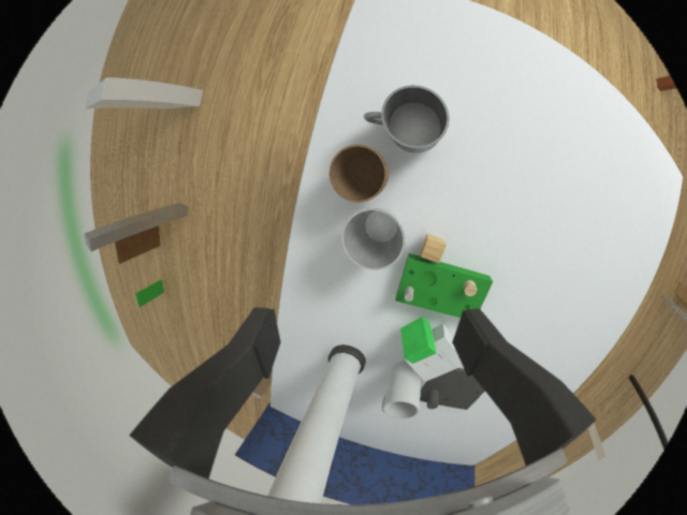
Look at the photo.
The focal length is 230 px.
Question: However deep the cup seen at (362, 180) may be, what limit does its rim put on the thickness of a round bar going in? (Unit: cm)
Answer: 7.5 cm

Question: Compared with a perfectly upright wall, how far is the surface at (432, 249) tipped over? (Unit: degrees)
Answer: 90 deg

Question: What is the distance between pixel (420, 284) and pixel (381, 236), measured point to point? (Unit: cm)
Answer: 10.7 cm

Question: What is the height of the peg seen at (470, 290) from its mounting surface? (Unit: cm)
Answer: 1.6 cm

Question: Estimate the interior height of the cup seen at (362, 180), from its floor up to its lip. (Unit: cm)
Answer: 6.7 cm

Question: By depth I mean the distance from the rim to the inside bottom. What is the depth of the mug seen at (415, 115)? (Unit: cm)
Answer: 7.2 cm

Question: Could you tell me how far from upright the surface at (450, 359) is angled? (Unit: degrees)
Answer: 90 deg

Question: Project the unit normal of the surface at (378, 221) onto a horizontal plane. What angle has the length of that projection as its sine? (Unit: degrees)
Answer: 0 deg

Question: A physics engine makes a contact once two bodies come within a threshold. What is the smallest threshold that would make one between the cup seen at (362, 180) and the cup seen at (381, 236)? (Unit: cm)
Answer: 1.0 cm

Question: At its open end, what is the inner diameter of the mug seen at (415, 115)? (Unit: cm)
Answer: 8.2 cm

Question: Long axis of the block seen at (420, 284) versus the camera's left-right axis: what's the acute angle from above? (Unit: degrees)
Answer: 9 deg

